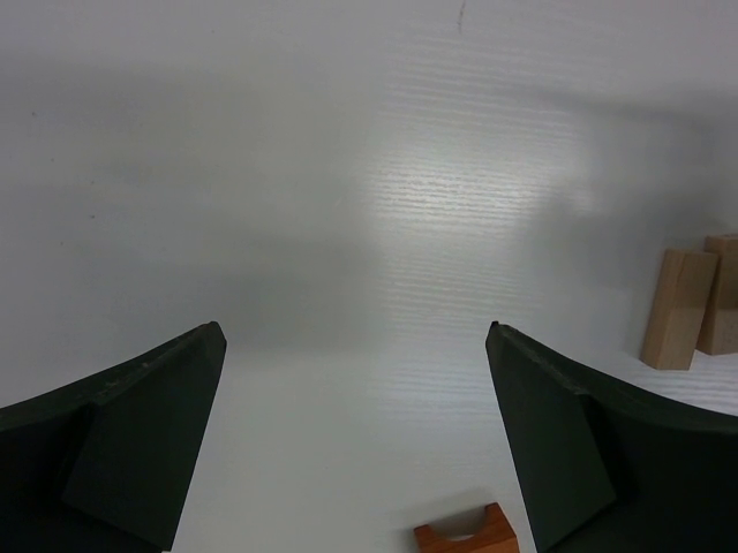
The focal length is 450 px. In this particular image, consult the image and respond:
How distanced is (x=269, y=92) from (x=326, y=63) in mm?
32

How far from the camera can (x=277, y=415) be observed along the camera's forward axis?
26.5cm

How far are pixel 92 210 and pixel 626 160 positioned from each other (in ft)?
0.950

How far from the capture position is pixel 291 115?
22.7 cm

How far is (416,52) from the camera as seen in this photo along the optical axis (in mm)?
228

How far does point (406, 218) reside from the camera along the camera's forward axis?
24.7 cm

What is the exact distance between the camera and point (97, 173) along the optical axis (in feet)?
0.728

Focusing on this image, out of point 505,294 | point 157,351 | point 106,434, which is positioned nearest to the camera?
point 106,434

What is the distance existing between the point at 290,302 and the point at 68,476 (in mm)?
177

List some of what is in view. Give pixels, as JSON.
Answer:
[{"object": "reddish-orange block", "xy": [461, 539]}]

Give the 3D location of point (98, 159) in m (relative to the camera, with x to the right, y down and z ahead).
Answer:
(-0.135, -0.058, 0.220)

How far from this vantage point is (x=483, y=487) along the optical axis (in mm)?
297

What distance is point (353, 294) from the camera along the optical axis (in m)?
0.254

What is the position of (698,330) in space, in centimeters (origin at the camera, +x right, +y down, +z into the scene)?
(20.0, 3.3, 27.6)

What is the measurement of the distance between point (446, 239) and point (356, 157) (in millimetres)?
67

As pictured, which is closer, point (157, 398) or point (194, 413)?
point (157, 398)

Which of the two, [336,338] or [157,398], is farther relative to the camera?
[336,338]

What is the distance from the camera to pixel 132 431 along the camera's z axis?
0.303ft
